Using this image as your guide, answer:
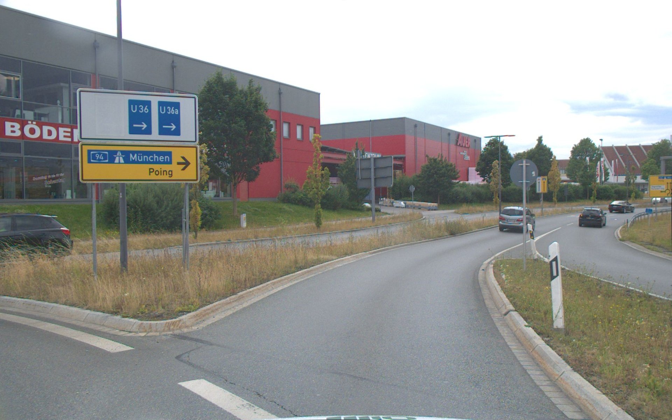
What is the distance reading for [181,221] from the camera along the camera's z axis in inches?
1259

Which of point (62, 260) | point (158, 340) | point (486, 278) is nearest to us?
point (158, 340)

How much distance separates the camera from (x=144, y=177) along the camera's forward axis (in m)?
10.5

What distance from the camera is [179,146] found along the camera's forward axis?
1072 cm

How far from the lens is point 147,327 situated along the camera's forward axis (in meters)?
7.22

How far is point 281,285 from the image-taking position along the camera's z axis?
468 inches

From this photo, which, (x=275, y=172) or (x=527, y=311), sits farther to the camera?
(x=275, y=172)

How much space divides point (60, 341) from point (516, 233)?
106 ft

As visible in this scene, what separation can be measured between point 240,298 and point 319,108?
51901mm

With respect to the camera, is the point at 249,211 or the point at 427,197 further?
the point at 427,197

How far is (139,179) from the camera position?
10.4 metres

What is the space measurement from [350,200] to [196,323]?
51.3m

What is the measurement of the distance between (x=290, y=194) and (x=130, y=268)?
39.5 metres

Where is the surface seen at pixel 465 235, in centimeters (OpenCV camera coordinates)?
(708, 158, 3234)

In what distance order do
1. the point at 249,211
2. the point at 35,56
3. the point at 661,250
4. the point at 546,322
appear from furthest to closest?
the point at 249,211
the point at 661,250
the point at 35,56
the point at 546,322

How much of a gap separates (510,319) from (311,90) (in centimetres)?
5219

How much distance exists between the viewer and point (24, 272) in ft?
36.9

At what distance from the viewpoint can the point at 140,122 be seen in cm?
1041

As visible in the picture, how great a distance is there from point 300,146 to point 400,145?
25680mm

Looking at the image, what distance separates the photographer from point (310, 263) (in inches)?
614

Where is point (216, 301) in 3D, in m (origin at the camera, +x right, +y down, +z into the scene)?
(-2.00, 1.43, 8.99)

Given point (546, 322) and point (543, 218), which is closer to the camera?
point (546, 322)

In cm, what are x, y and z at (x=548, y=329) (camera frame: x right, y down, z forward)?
(254, 144, 693)
